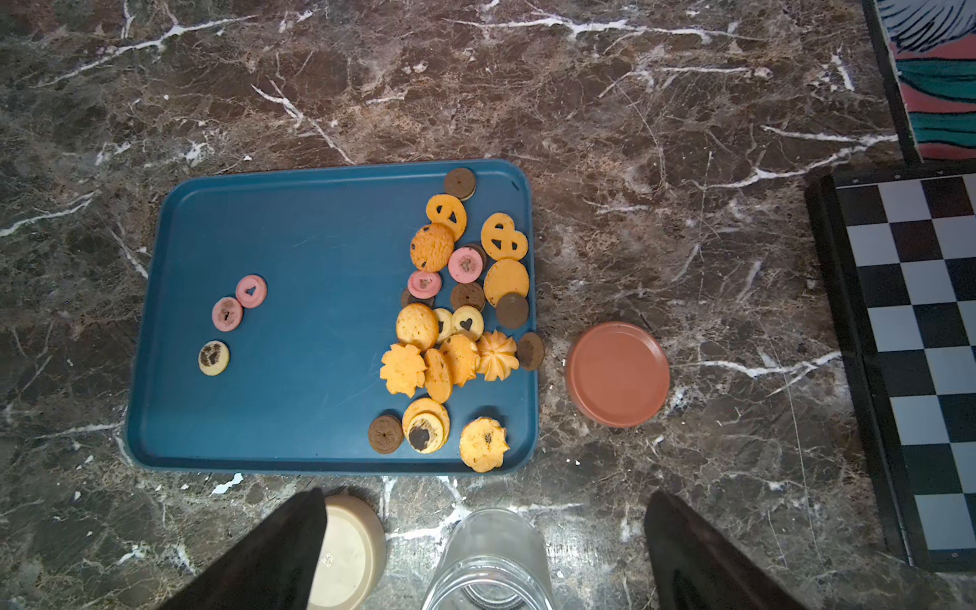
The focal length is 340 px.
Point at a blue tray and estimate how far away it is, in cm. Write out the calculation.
Pixel: (317, 422)
Edges: (330, 473), (334, 168)
Size in pixels = sqrt((334 - 330)**2 + (473 - 168)**2) = 305 px
True size ~ 27.5 cm
Distance from the camera = focal length * true size / size in pixels = 340 * 27.5 / 305 = 30.7 cm
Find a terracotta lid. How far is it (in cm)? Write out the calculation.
Pixel: (617, 374)
Edges: (565, 374), (669, 374)
Size in pixels = 669 - 565 = 104 px
True size ~ 8.4 cm
Distance from the camera = focal length * true size / size in pixels = 340 * 8.4 / 104 = 27.5 cm
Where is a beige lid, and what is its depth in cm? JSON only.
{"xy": [349, 554], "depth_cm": 27.8}
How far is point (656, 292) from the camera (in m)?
0.31
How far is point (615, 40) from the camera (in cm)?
36.0
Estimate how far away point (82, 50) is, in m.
0.41
